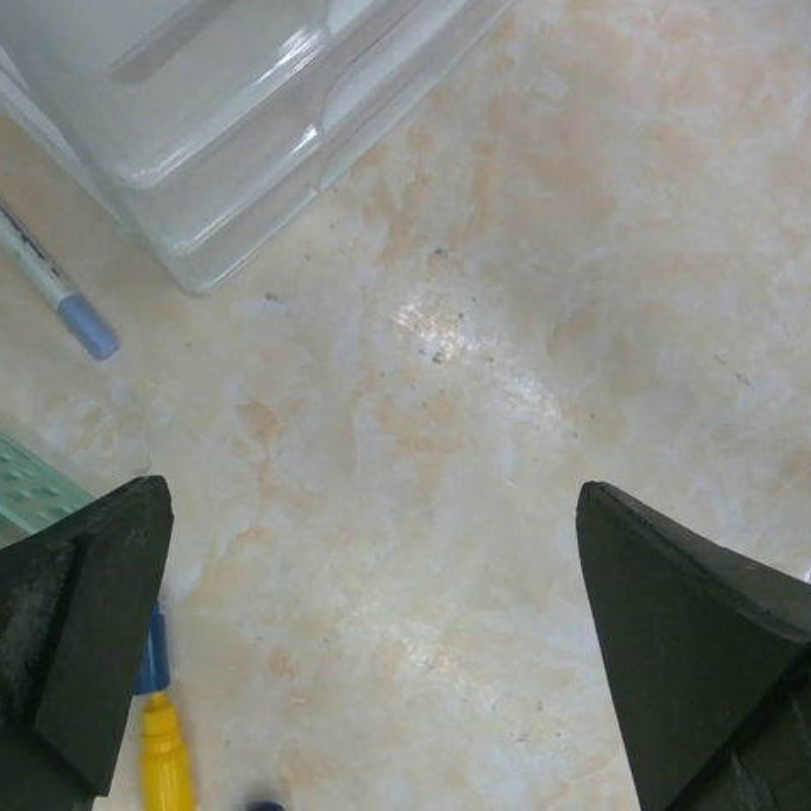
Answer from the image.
Which side would I find the blue pen at (x=78, y=314) on relative to my fingers, left or right?
A. right
B. left
B
Report the distance the blue pen at (x=78, y=314) lies ahead of the fingertips along the gripper's heading.
A. 2.8 in
B. 4.2 in
C. 6.4 in
C
